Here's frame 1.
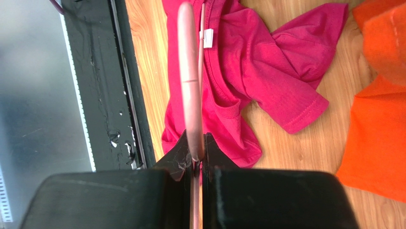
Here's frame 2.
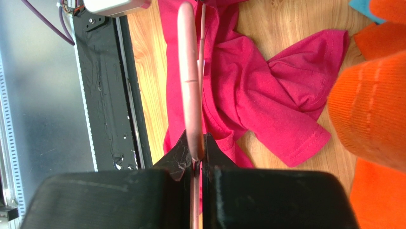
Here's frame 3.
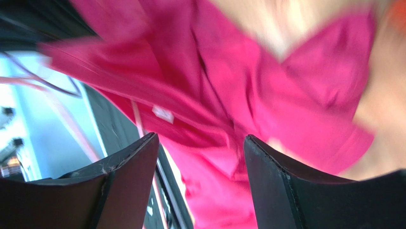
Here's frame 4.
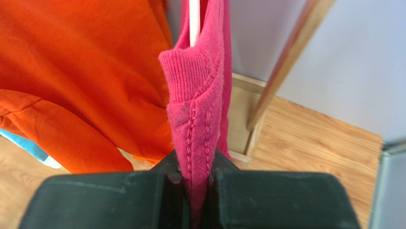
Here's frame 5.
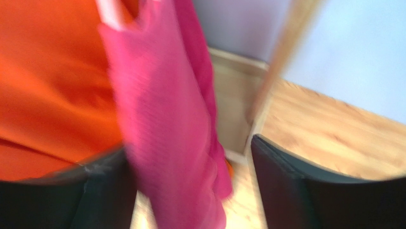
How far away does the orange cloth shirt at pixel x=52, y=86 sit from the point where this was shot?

216 millimeters

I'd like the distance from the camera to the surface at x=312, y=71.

438 millimeters

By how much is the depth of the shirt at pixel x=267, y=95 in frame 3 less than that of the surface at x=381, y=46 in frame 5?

67 millimeters

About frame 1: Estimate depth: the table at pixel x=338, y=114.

295 millimeters

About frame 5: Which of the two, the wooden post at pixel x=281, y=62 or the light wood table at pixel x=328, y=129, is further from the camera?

the light wood table

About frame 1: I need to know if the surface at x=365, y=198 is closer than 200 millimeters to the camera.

no

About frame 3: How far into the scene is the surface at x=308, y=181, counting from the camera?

60 millimeters

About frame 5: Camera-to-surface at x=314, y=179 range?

66 millimeters

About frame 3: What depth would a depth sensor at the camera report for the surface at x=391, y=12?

209 millimeters

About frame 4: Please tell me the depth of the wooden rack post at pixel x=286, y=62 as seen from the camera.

262 millimeters

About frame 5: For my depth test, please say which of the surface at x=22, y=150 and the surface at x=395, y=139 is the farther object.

the surface at x=395, y=139

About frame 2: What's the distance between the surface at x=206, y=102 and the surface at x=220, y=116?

29 millimeters

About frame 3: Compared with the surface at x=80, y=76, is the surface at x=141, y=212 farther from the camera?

no

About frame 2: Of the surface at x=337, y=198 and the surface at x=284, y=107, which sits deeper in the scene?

the surface at x=284, y=107

